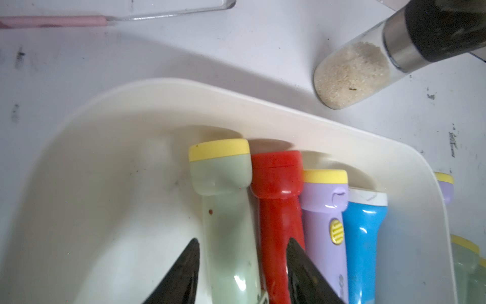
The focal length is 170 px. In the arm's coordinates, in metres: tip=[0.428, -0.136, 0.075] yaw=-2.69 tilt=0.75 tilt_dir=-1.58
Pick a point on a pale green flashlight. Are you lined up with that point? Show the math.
Pale green flashlight: at (223, 210)
Spot straight below the gripper: (231, 236)
Error right in the picture ~ -0.006 m
Error up in the picture ~ 0.015 m
Picture right, in the arm's axes = (cos(yaw), sin(yaw)) = (cos(-2.69), sin(-2.69)) = (-0.900, -0.436)
Picture up, in the arm's axes = (-sin(yaw), cos(yaw)) = (0.436, -0.900)
Move = error right * picture right + error up * picture up = -0.006 * (-0.900, -0.436) + 0.015 * (0.436, -0.900) = (0.012, -0.011) m
New position = tip + move = (0.428, -0.136) + (0.012, -0.011) = (0.440, -0.147) m
Distance to move = sqrt(0.012**2 + (-0.011)**2) = 0.016 m
Lined up (within 0.02 m)? 0.016 < 0.02, so yes
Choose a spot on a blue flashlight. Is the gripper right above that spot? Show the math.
Blue flashlight: at (365, 231)
Spot straight below the gripper: (231, 236)
Error right in the picture ~ 0.126 m
Error up in the picture ~ -0.010 m (measured in the arm's xy plane; from this camera angle, the point appears above the landing spot)
Picture right, in the arm's axes = (cos(yaw), sin(yaw)) = (cos(-2.69), sin(-2.69)) = (-0.900, -0.436)
Picture up, in the arm's axes = (-sin(yaw), cos(yaw)) = (0.436, -0.900)
Move = error right * picture right + error up * picture up = 0.126 * (-0.900, -0.436) + (-0.010) * (0.436, -0.900) = (-0.118, -0.046) m
New position = tip + move = (0.428, -0.136) + (-0.118, -0.046) = (0.310, -0.182) m
Distance to move = sqrt((-0.118)**2 + (-0.046)**2) = 0.127 m
Lined up (within 0.02 m)? 0.127 >= 0.02, so no
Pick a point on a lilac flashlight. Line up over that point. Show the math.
Lilac flashlight: at (323, 210)
Spot straight below the gripper: (231, 236)
Error right in the picture ~ 0.076 m
Error up in the picture ~ 0.011 m
Picture right, in the arm's axes = (cos(yaw), sin(yaw)) = (cos(-2.69), sin(-2.69)) = (-0.900, -0.436)
Picture up, in the arm's axes = (-sin(yaw), cos(yaw)) = (0.436, -0.900)
Move = error right * picture right + error up * picture up = 0.076 * (-0.900, -0.436) + 0.011 * (0.436, -0.900) = (-0.064, -0.043) m
New position = tip + move = (0.428, -0.136) + (-0.064, -0.043) = (0.364, -0.179) m
Distance to move = sqrt((-0.064)**2 + (-0.043)**2) = 0.077 m
Lined up to begin with (within 0.02 m)? 0.077 >= 0.02, so no
